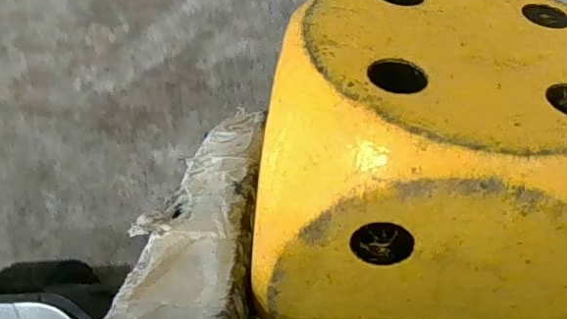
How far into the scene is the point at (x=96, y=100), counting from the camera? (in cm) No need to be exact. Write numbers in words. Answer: Sixty-eight centimetres.
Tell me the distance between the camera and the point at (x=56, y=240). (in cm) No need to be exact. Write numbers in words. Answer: Sixty-eight centimetres.
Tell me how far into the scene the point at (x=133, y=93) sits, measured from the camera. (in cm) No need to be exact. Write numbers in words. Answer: Sixty-seven centimetres.
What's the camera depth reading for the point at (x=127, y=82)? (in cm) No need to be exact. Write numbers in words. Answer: Sixty-seven centimetres.
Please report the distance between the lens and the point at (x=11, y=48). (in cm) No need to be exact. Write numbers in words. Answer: Seventy centimetres.
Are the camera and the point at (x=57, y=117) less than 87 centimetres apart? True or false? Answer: True.
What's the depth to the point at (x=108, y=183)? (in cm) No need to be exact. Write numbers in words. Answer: Sixty-seven centimetres.
